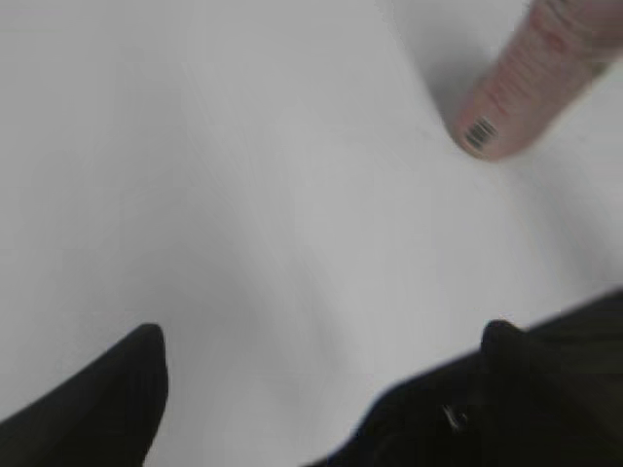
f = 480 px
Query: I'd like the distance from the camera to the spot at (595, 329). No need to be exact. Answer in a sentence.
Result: It's 33 cm away.
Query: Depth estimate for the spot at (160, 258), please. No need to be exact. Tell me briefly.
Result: Around 35 cm.
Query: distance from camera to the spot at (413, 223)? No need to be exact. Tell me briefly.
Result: 36 cm or so.
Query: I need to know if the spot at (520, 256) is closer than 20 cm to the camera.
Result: No
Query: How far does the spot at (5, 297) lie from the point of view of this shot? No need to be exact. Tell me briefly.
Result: 35 cm.
